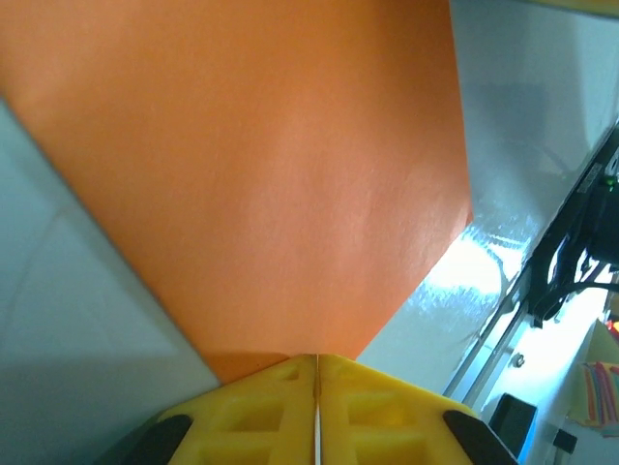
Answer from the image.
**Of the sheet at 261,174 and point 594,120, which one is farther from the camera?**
Point 594,120.

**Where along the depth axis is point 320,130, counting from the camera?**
0.078 metres.

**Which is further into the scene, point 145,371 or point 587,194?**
Point 587,194.

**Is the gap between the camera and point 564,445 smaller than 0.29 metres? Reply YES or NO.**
NO.

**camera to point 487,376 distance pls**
0.218 metres.

